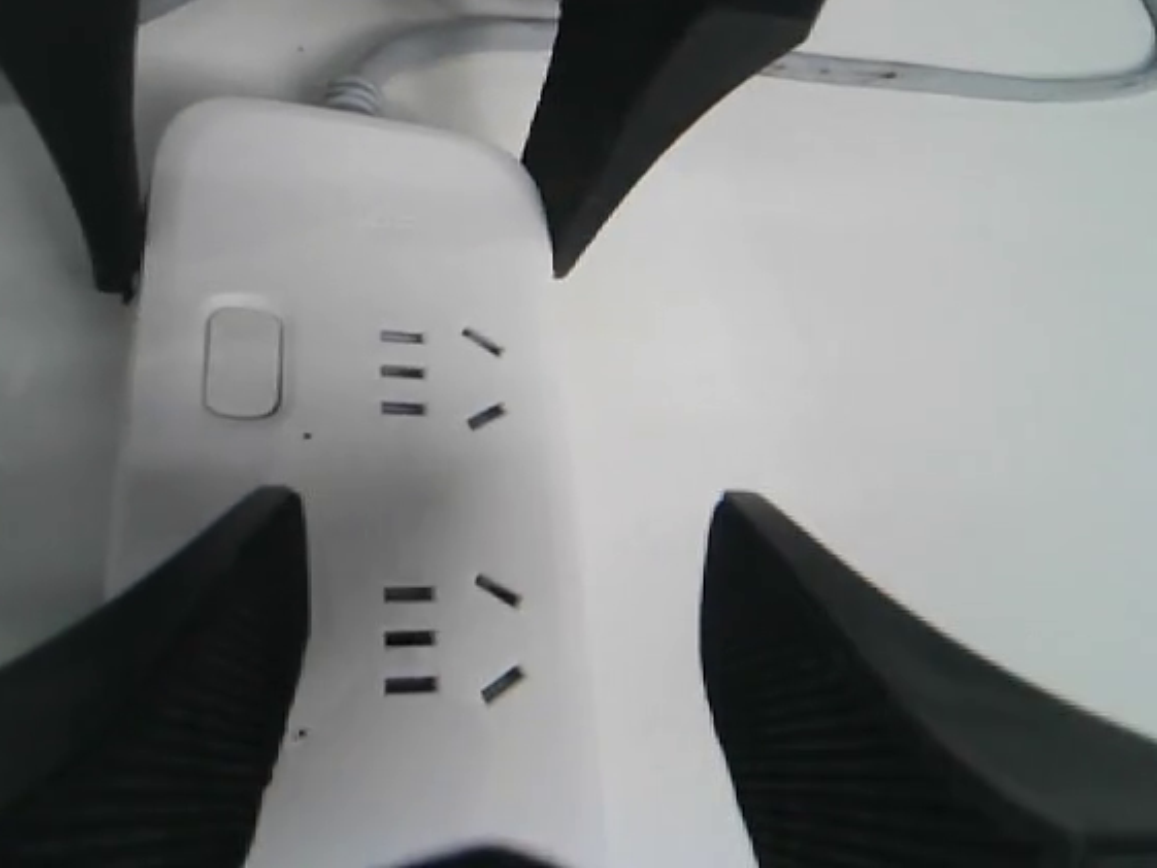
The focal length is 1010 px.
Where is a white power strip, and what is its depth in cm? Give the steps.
Pixel: (347, 269)
Endpoints: (117, 510), (564, 468)
Apparent size = √((564 − 117)² + (510 − 468)²) = 449 px
Real size ≈ 6.6 cm
Distance = focal length × real size / apparent size = 1010 × 6.6 / 449 = 14.8 cm
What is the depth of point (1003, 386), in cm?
24.6
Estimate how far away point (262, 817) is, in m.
0.126
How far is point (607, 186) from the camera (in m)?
0.167
